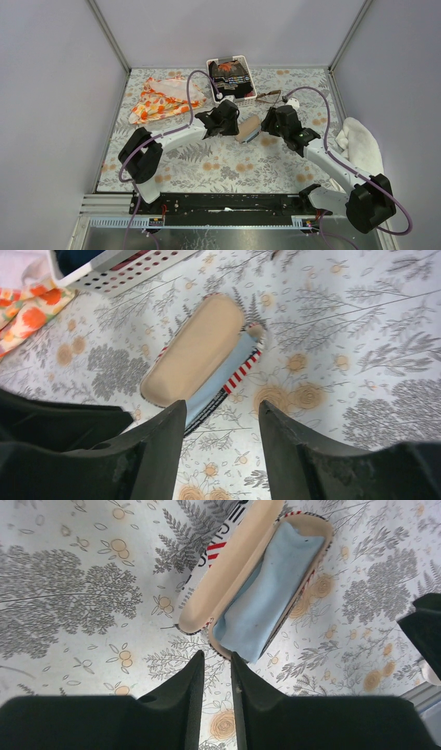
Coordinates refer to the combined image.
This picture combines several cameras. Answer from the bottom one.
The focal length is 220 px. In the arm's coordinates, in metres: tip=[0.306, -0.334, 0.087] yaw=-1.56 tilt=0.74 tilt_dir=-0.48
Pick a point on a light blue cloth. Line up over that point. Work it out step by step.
Light blue cloth: at (270, 588)
Going straight down, the gripper lands at: (186, 628)
Gap right in the image ≈ 0.069 m
Gap up in the image ≈ 0.039 m
Image right, in the arm's axes = (cos(yaw), sin(yaw)) = (cos(-1.56), sin(-1.56)) = (0.011, -1.000)
Image up, in the arm's axes = (-sin(yaw), cos(yaw)) = (1.000, 0.011)
Move = gap right × image right + gap up × image up = 0.069 × (0.011, -1.000) + 0.039 × (1.000, 0.011) = (0.040, -0.069) m
Target = tip + move = (0.306, -0.334) + (0.040, -0.069) = (0.346, -0.403) m
Distance to move = √(0.040² + (-0.069)²) = 0.080 m
Already lined up (within 0.02 m)? 0.080 ≥ 0.02, so no
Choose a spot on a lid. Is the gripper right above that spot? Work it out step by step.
Lid: at (228, 567)
Going straight down, the gripper lands at: (186, 628)
Gap right in the image ≈ 0.027 m
Gap up in the image ≈ 0.058 m
Image right, in the arm's axes = (cos(yaw), sin(yaw)) = (cos(-1.56), sin(-1.56)) = (0.011, -1.000)
Image up, in the arm's axes = (-sin(yaw), cos(yaw)) = (1.000, 0.011)
Move = gap right × image right + gap up × image up = 0.027 × (0.011, -1.000) + 0.058 × (1.000, 0.011) = (0.058, -0.026) m
Target = tip + move = (0.306, -0.334) + (0.058, -0.026) = (0.364, -0.360) m
Distance to move = √(0.058² + (-0.026)²) = 0.064 m
Lined up (within 0.02 m)? 0.064 ≥ 0.02, so no
